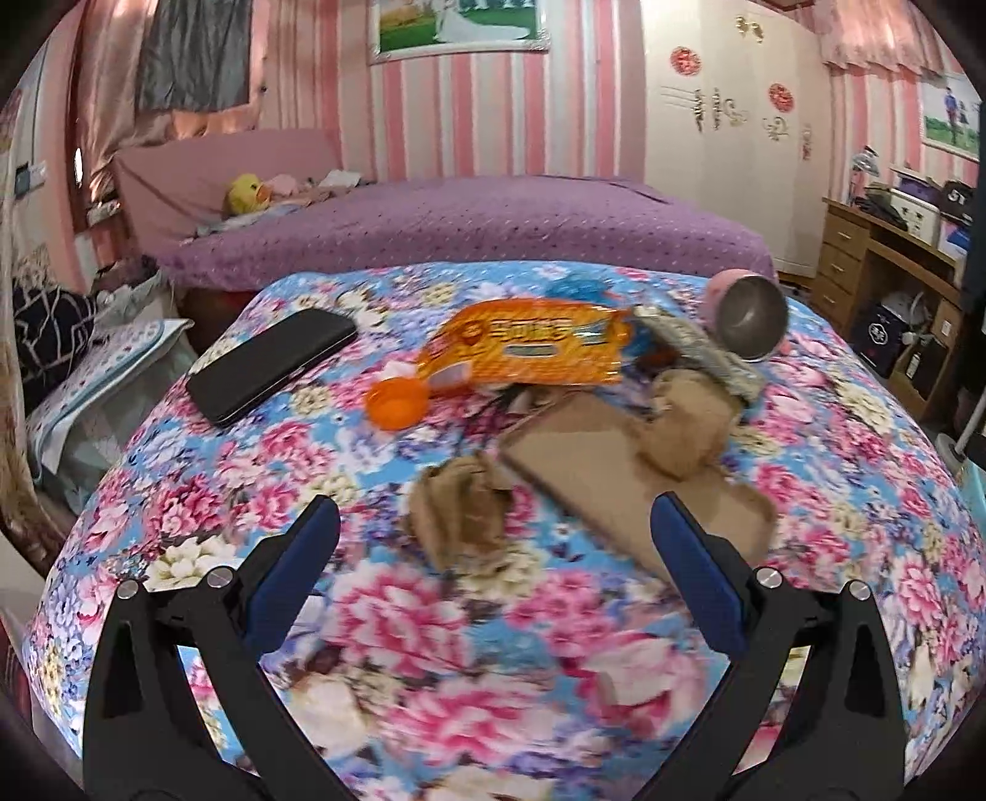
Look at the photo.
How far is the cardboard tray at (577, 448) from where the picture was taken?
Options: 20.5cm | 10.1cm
20.5cm
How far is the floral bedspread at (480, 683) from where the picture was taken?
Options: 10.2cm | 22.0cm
10.2cm
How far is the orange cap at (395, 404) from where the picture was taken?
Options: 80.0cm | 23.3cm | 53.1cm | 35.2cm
23.3cm
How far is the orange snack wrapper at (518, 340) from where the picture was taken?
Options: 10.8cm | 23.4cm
23.4cm
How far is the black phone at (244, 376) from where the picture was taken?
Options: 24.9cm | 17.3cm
24.9cm
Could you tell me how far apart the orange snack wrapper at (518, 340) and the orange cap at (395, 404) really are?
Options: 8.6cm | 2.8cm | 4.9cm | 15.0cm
8.6cm
